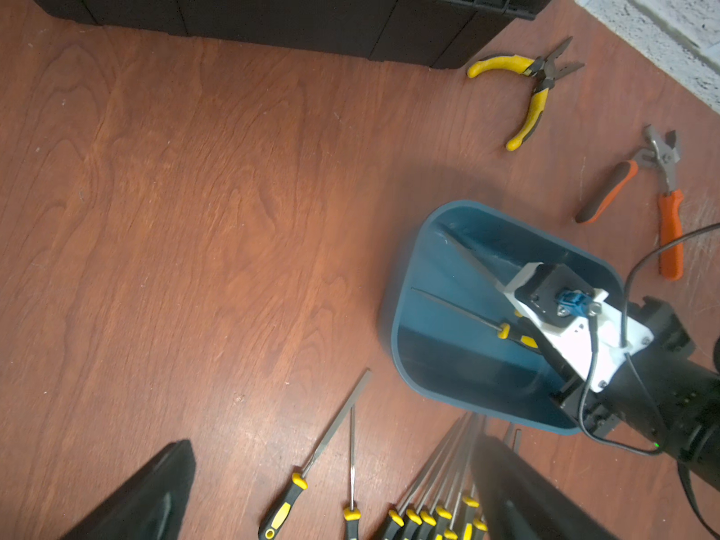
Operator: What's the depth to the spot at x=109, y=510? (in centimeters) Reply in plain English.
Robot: Seen from the camera, the spot at x=109, y=510 lies at a depth of 5.8 cm.
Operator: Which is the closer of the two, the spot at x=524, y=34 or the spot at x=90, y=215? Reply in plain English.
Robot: Looking at the spot at x=524, y=34 and the spot at x=90, y=215, the camera sits closer to the spot at x=90, y=215.
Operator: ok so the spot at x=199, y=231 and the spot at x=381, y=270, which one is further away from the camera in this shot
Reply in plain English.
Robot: In this photo, of the spot at x=199, y=231 and the spot at x=381, y=270, the more distant one is the spot at x=381, y=270.
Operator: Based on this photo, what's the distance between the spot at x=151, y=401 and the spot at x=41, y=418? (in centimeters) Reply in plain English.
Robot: The spot at x=151, y=401 and the spot at x=41, y=418 are 8.4 cm apart.
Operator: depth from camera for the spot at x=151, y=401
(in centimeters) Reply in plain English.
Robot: From the lens, the spot at x=151, y=401 is about 25.4 cm away.
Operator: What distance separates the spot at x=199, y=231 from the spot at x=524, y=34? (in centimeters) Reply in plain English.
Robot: As the crow flies, the spot at x=199, y=231 to the spot at x=524, y=34 is 42.8 cm.
